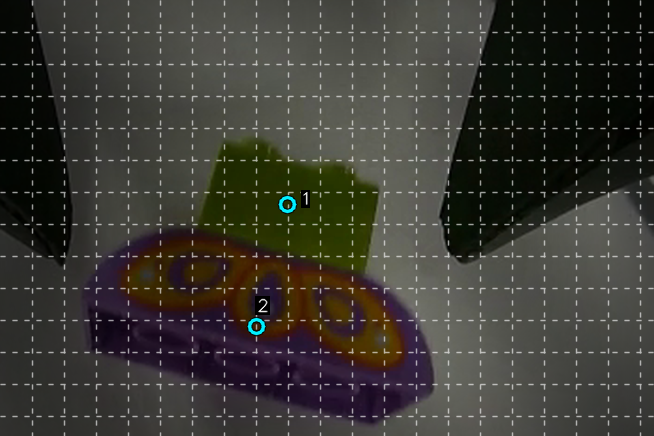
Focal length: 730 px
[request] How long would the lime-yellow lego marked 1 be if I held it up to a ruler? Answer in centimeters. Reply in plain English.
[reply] In the real world, the longest dimension of the lime-yellow lego marked 1 is about 3.1 centimetres.
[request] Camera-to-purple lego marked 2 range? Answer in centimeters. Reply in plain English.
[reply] From the viewpoint of this photo, the purple lego marked 2 is 12.6 centimetres away.
